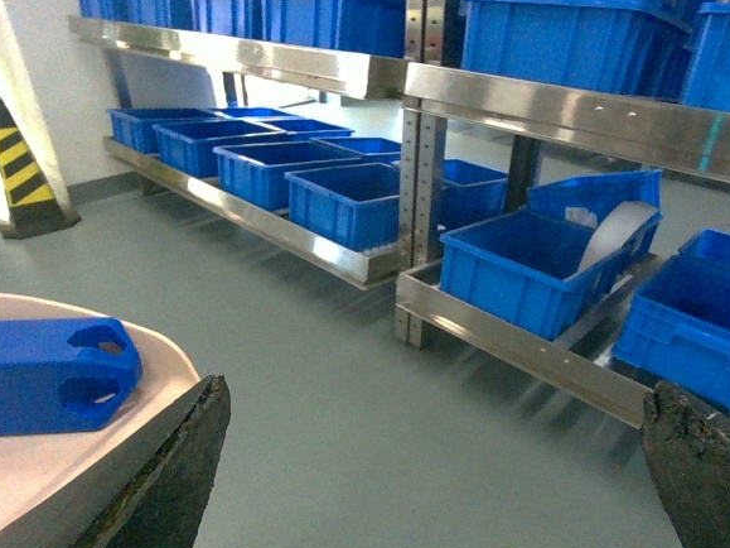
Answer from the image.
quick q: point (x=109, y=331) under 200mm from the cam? no
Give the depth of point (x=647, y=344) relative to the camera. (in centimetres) 106.2cm
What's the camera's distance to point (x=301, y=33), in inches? 55.6in
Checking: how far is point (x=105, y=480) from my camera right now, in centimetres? 7.0cm
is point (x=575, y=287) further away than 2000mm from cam no
